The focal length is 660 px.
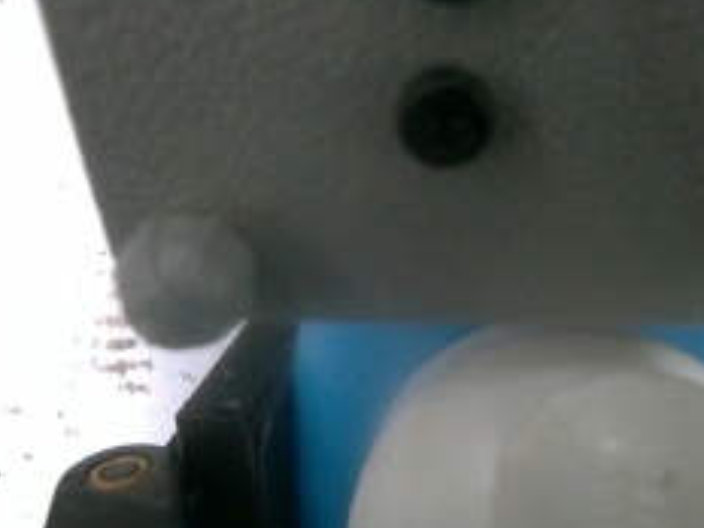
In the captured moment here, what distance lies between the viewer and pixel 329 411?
3.13 inches

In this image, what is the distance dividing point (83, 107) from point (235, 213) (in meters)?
0.01

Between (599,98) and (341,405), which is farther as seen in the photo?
(341,405)

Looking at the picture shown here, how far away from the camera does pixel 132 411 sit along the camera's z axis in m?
0.34

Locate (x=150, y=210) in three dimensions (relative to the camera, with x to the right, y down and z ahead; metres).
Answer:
(-0.015, -0.004, 0.051)

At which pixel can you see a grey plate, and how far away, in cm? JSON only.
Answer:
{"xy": [520, 104], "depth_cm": 4.4}

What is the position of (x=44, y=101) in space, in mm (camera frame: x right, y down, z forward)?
(-153, -81, 356)

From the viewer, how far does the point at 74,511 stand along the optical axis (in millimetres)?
67

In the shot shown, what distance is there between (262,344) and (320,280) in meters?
0.04

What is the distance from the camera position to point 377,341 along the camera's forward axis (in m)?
0.07

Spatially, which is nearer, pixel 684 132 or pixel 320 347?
pixel 684 132

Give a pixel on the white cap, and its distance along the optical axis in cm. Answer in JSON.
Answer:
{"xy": [572, 505], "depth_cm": 5.1}

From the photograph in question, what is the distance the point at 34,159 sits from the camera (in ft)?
1.16

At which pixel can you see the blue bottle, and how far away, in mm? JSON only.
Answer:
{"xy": [329, 423], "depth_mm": 79}

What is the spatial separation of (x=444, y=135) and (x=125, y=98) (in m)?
0.02

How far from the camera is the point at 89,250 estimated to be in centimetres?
34.7

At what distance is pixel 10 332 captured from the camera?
34.9cm

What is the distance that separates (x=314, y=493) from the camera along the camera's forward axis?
0.267 feet

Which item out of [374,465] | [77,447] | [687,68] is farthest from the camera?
[77,447]

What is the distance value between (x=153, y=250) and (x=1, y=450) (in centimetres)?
34.9
